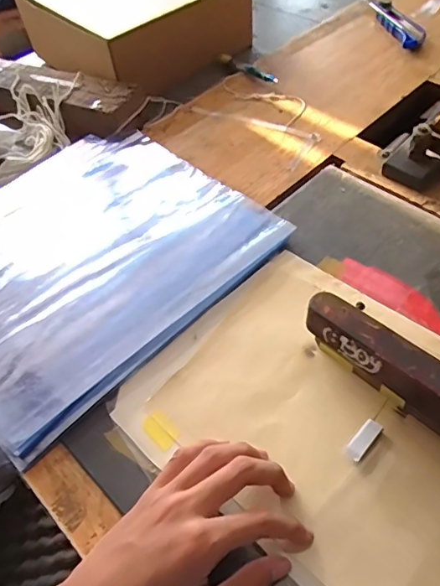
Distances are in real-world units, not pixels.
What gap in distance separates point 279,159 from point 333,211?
11.4 cm

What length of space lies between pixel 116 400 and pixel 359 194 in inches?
12.92

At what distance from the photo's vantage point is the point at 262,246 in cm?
46.8

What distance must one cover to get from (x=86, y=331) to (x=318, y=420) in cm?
20.6

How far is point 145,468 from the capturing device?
14.27 inches

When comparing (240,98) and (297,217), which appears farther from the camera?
(240,98)

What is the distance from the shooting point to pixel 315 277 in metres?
0.455

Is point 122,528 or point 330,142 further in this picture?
point 330,142

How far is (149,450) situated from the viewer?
36.9 cm

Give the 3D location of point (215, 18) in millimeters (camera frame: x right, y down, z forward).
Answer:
(-6, -402, 711)

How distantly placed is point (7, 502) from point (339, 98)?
1143 mm

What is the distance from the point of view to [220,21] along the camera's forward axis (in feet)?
2.352

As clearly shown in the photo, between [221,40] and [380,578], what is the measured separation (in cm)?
71.6

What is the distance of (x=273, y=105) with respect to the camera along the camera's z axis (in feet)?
2.152

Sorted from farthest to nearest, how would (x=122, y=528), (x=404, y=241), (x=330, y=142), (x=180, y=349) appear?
(x=330, y=142) → (x=404, y=241) → (x=180, y=349) → (x=122, y=528)

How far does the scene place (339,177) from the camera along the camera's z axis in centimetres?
54.7

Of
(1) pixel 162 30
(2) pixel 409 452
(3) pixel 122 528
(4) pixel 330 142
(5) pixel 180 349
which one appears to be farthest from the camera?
(1) pixel 162 30

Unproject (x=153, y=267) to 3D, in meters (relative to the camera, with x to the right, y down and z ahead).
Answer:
(-0.063, -0.024, 0.466)

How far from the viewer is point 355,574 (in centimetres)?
30.7

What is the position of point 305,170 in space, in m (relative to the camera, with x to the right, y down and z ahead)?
(0.099, -0.142, 0.566)

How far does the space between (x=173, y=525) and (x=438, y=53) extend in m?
0.724

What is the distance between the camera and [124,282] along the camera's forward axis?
0.458 metres

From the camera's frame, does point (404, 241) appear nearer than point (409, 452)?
No
